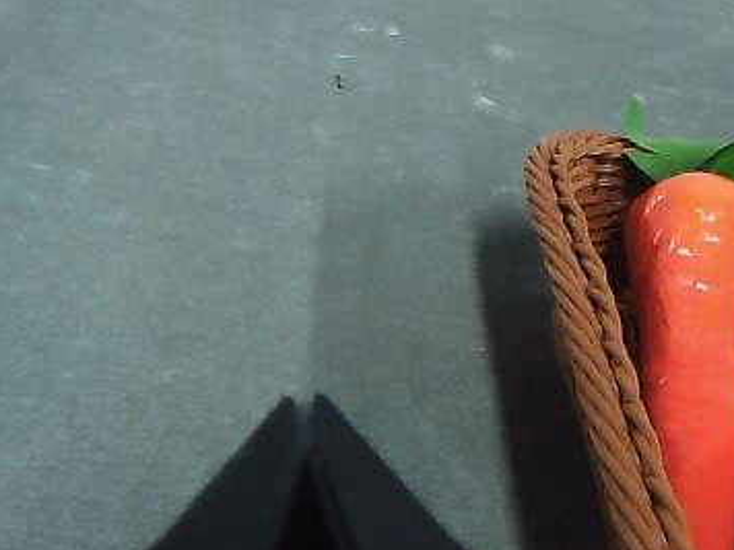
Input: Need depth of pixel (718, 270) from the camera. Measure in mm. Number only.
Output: 298
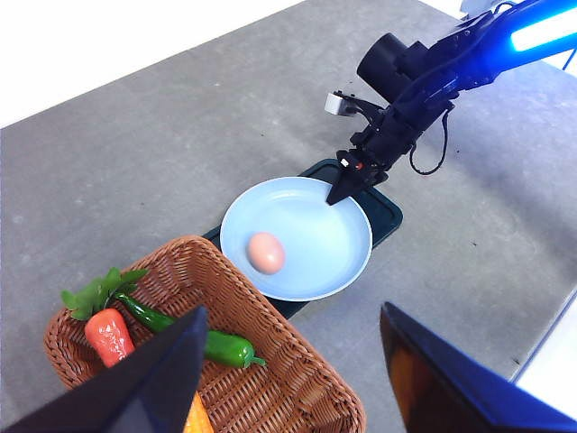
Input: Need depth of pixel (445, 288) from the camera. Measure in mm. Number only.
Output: 549
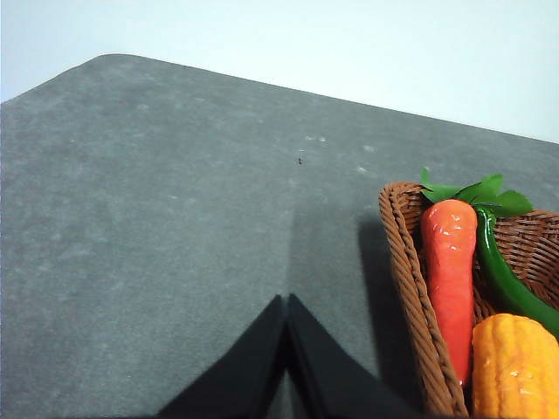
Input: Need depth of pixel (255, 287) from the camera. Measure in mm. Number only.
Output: 296
